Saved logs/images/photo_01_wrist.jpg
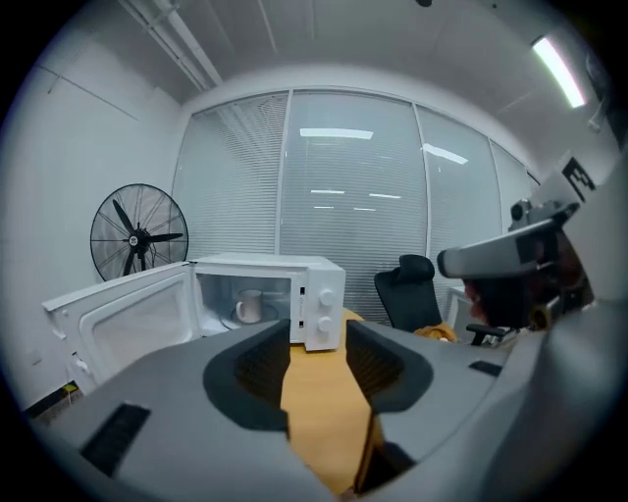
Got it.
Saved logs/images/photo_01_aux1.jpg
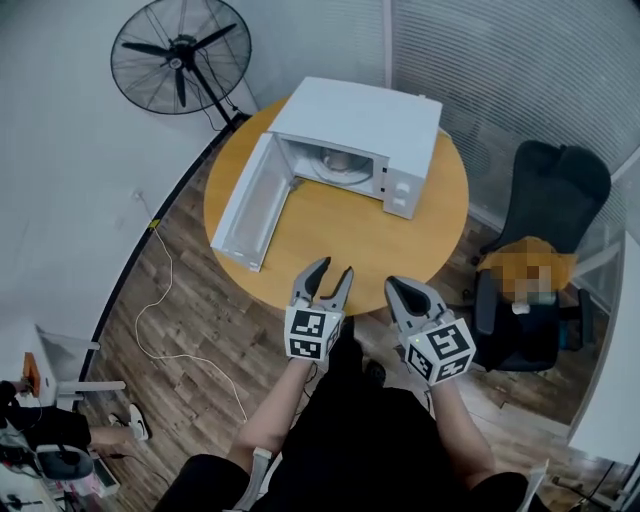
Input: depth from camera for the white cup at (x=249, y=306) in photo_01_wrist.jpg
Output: Its depth is about 16.3 inches.
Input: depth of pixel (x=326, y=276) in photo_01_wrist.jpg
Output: That's 14.3 inches.
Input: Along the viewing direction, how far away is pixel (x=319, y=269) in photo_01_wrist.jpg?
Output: I'd say 14.4 inches.
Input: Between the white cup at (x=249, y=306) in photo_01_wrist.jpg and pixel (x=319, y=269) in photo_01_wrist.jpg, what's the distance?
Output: The distance is about 9.8 inches.
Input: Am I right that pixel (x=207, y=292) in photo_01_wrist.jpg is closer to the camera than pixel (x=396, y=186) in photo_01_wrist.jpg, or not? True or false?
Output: True.
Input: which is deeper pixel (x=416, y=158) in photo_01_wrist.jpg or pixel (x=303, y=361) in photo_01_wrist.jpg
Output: Farther: pixel (x=416, y=158) in photo_01_wrist.jpg
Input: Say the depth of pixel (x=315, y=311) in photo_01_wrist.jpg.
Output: The camera is 14.4 inches from pixel (x=315, y=311) in photo_01_wrist.jpg.
